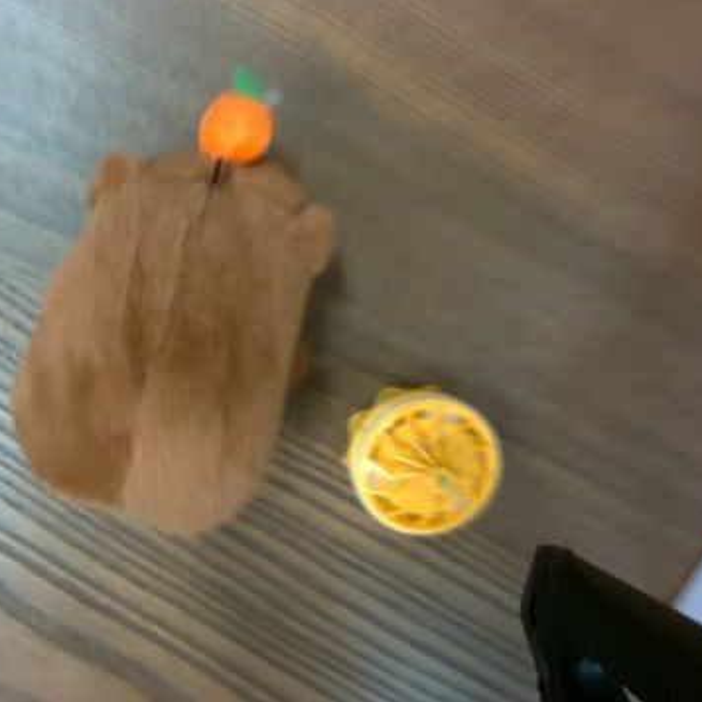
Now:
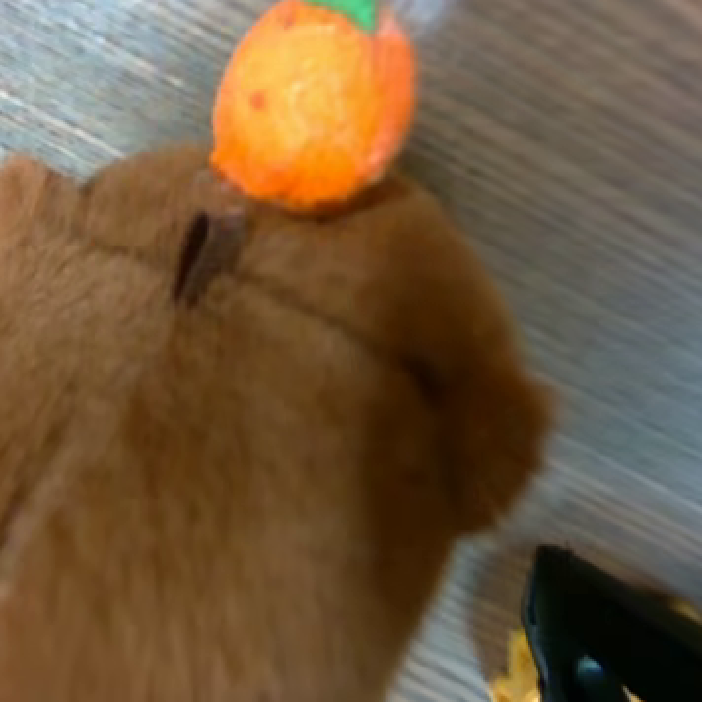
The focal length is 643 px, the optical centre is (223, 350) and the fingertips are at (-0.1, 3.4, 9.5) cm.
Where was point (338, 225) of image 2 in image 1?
[255, 167]
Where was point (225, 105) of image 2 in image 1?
[207, 128]
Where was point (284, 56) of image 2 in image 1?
[233, 111]
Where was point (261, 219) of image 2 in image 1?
[232, 164]
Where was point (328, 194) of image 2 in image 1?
[251, 156]
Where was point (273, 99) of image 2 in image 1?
[229, 124]
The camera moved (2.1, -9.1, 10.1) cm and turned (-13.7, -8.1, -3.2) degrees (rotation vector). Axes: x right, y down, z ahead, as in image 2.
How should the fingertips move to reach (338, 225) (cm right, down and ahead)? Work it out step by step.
Same point in image 1: (255, 167)
Lens distortion: small
Corrected for the turn = (255, 167) rotated by (13.7, 8.1, 3.2) degrees = (373, -16)
Shift in y = -16 − 225 = -241 px
Pixels from centre = -16 − 350 = -366 px
Depth = (focal length × move down − pixels from centre × move ahead) ÷ shift = (643 × (-9.1) − (-366) × 10.1) ÷ (-241) = (-5851.3 − (-3696.6)) ÷ (-241) = -2154.7 ÷ (-241) = 8.9 cm
Right of the camera = (x − centre x) × depth ÷ focal length = (338 − 223) × 8.9 ÷ 643 = 1.6 cm
Down from the camera = (y − centre y) × depth ÷ focal length = (225 − 350) × 8.9 ÷ 643 = -1.7 cm
Offset = (right, down, depth) − fingertips = (1.6, -1.7, 8.9) − (-0.1, 3.4, 9.5) = (1.7, -5.1, -0.6) cm
If I closed now, would that point be between the fingertips? no
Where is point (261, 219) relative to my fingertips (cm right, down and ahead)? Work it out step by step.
Same point in image 1: (232, 164)
Lens distortion: small
Corrected for the turn = (232, 164) rotated by (13.7, 8.1, 3.2) degrees = (347, -19)
Shift in y = -19 − 219 = -238 px
Pixels from centre = -19 − 350 = -369 px
Depth = (focal length × move down − pixels from centre × move ahead) ÷ shift = (643 × (-9.1) − (-369) × 10.1) ÷ (-238) = (-5851.3 − (-3726.9)) ÷ (-238) = -2124.4 ÷ (-238) = 8.9 cm
Right of the camera = (x − centre x) × depth ÷ focal length = (261 − 223) × 8.9 ÷ 643 = 0.5 cm
Down from the camera = (y − centre y) × depth ÷ focal length = (219 − 350) × 8.9 ÷ 643 = -1.8 cm
Offset = (right, down, depth) − fingertips = (0.5, -1.8, 8.9) − (-0.1, 3.4, 9.5) = (0.6, -5.2, -0.6) cm
If I closed now, would that point be between the fingertips? no
